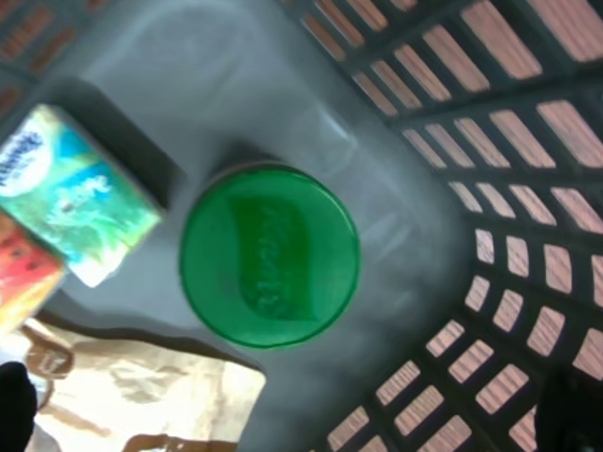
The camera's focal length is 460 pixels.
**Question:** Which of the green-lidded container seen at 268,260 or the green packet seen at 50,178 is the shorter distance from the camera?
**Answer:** The green-lidded container

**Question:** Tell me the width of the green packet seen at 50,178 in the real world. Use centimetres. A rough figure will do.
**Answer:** About 5 cm

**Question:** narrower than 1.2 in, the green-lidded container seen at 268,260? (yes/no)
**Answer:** No

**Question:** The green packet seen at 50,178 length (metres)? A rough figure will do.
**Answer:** About 0.07 m

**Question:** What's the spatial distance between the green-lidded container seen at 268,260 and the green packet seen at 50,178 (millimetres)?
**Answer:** About 111 mm

